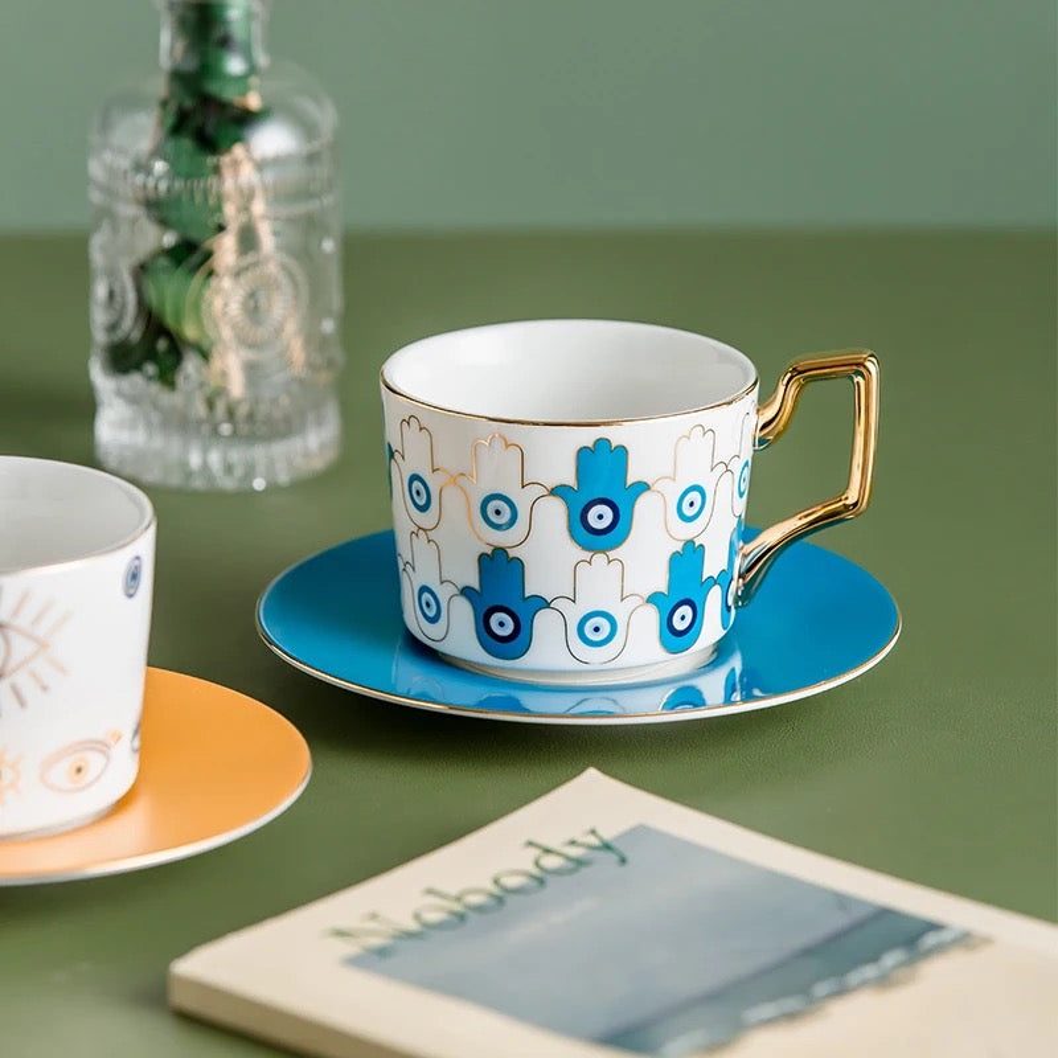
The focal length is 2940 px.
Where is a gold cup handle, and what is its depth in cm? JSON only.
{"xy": [857, 466], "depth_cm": 69.6}
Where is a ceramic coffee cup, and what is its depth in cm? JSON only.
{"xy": [591, 491], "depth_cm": 64.5}
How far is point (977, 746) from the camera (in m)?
0.66
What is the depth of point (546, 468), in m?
0.64
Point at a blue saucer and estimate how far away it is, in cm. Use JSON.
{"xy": [743, 673], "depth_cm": 66.4}
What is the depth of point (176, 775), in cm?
61.0
